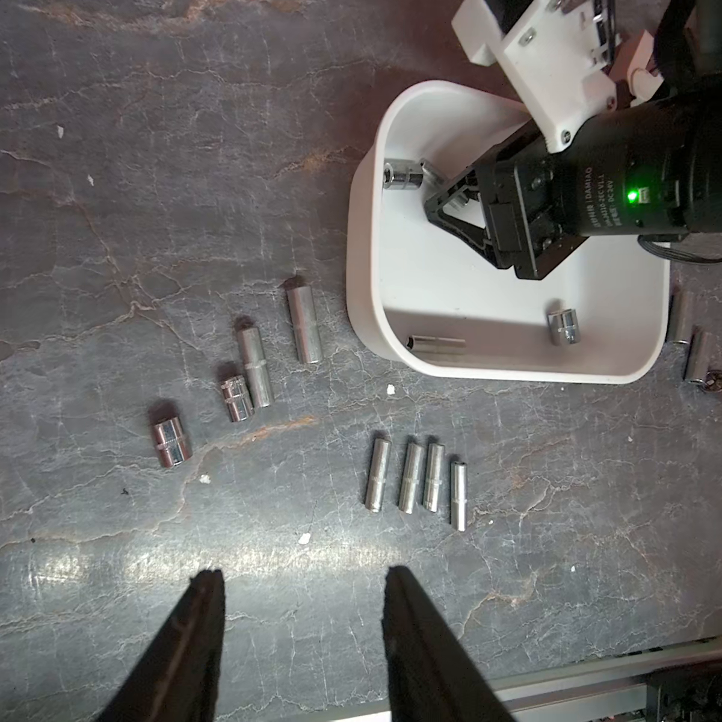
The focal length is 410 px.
- TCP approach offset of the short socket at x=172, y=442 (centimeters): 12.6
- the short socket at x=172, y=442 offset left or right of the jaws (centimeters): 7.5 left
